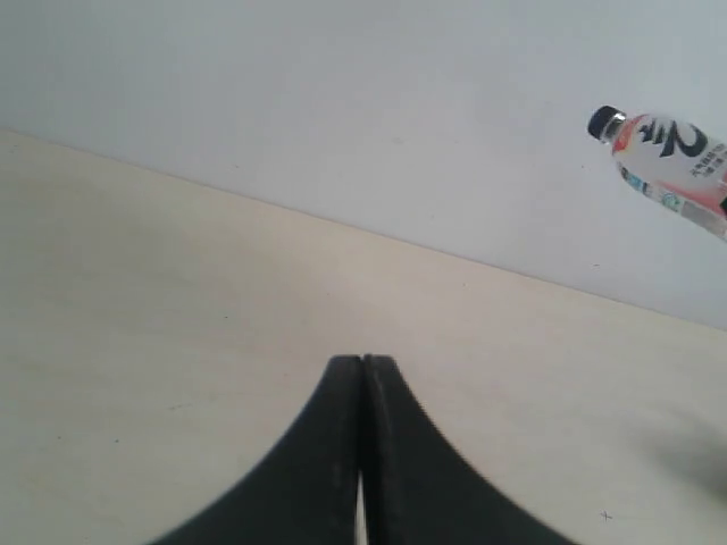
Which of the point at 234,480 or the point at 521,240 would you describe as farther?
the point at 521,240

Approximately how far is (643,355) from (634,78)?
31.0 centimetres

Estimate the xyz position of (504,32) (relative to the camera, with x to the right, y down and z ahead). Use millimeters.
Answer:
(149, -223, 583)

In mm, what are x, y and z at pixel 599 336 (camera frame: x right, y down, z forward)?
(276, 104, 653)

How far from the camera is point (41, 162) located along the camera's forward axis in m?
0.571

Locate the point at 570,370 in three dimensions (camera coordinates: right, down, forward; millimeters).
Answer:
(206, 121, 553)

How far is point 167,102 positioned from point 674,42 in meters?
0.543

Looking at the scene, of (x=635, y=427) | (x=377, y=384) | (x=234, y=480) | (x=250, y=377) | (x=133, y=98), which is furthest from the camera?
(x=133, y=98)

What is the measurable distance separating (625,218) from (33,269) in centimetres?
64.3

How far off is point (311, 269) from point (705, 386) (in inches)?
17.92

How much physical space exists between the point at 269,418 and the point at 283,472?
30.1 centimetres

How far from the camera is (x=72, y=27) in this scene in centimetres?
56.4

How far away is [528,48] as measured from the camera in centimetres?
59.3

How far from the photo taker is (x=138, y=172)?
2.069 feet

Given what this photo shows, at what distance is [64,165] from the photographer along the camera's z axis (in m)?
0.585

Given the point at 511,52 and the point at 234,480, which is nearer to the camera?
the point at 234,480

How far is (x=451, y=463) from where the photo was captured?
77 millimetres

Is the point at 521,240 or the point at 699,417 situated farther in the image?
the point at 521,240

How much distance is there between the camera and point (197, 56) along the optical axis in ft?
1.911

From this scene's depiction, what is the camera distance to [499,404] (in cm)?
46.1

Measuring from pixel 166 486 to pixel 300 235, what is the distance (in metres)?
0.363

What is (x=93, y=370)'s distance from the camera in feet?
1.137

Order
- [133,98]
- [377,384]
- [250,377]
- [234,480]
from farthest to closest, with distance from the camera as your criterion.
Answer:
[133,98] > [250,377] > [234,480] > [377,384]
